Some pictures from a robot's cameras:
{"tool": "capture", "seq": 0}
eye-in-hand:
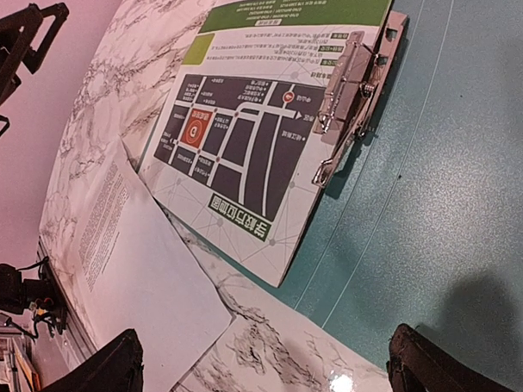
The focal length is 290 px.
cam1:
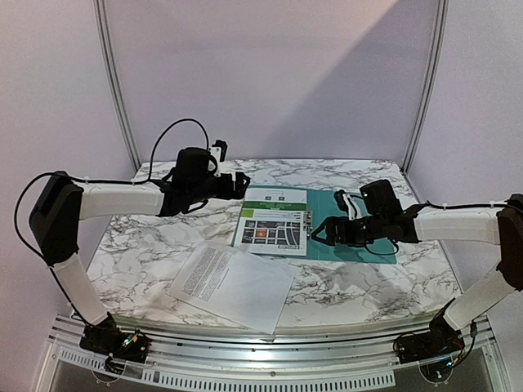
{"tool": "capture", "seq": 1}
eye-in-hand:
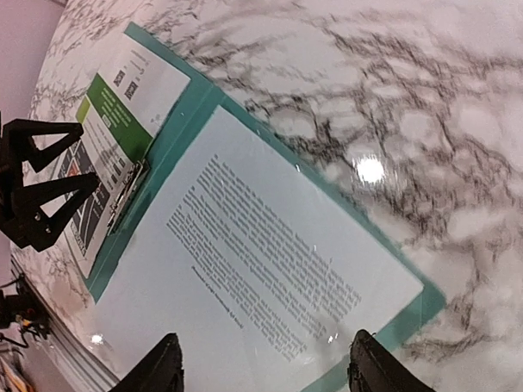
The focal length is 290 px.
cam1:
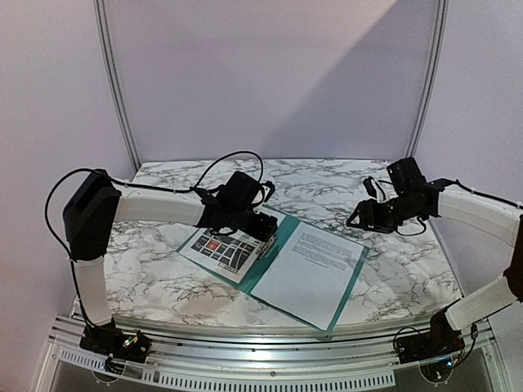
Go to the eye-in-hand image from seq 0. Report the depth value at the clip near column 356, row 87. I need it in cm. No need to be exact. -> Roughly 15 cm from the viewpoint.
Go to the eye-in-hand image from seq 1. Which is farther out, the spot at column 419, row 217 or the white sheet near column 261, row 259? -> The white sheet near column 261, row 259, it's more distant.
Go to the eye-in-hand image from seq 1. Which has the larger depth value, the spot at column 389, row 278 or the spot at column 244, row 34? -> The spot at column 244, row 34 sits farther back.
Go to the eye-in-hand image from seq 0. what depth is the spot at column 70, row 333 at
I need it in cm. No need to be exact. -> Depth: 39 cm.
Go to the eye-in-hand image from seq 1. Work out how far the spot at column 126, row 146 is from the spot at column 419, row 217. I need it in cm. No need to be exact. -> Straight line: 30 cm.
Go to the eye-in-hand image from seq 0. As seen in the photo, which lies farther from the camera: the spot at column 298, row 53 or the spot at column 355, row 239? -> The spot at column 298, row 53 is deeper.
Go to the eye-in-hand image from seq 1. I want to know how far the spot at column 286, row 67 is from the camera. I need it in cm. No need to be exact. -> 22 cm or so.
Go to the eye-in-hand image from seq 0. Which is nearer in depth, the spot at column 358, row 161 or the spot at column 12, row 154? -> Looks like the spot at column 358, row 161.
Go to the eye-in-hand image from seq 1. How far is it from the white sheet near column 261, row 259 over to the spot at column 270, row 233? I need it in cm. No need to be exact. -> It comes to 2 cm.
